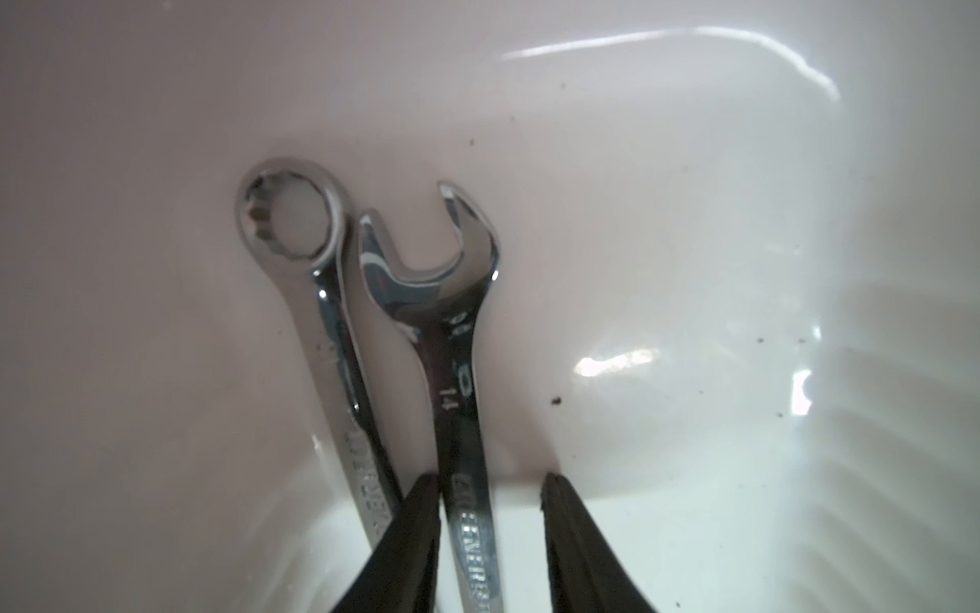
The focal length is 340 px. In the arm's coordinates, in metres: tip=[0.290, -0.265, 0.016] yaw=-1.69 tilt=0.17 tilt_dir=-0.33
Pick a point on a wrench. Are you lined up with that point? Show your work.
Wrench: at (430, 301)
Going straight down, the gripper lands at: (490, 493)
Error right in the image: about -0.013 m
Error up in the image: about 0.054 m
Image right, in the arm's axes = (cos(yaw), sin(yaw)) = (cos(-1.69), sin(-1.69)) = (-0.119, -0.993)
Image up, in the arm's axes = (-sin(yaw), cos(yaw)) = (0.993, -0.119)
Move = error right * image right + error up * image up = -0.013 * (-0.119, -0.993) + 0.054 * (0.993, -0.119) = (0.055, 0.006) m
Target = tip + move = (0.290, -0.265) + (0.055, 0.006) = (0.345, -0.259) m
Length of the move = sqrt(0.055^2 + 0.006^2) = 0.055 m
Lined up (within 0.02 m)? 0.055 >= 0.02, so no
